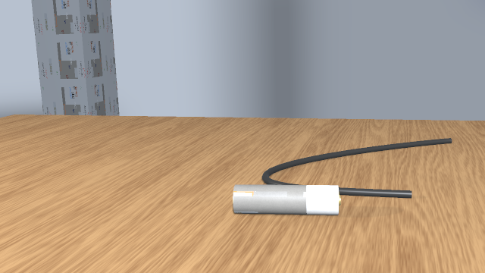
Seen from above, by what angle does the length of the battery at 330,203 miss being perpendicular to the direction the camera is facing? 8 degrees
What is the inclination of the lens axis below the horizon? 11 degrees
